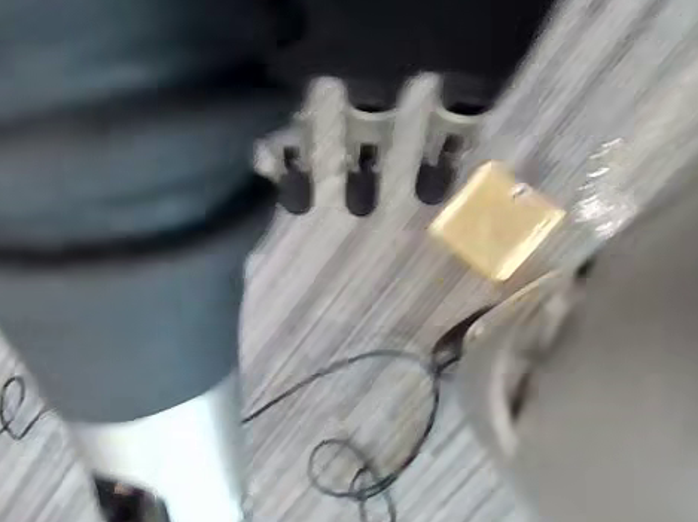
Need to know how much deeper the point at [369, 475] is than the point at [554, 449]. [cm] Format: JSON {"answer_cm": 44.4}
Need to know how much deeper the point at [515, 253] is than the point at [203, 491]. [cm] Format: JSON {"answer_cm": 51.3}
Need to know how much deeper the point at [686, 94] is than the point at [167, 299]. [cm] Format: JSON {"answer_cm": 51.0}
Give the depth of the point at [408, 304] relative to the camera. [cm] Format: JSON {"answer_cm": 63.8}
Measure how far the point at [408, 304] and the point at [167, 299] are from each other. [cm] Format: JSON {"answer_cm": 58.8}
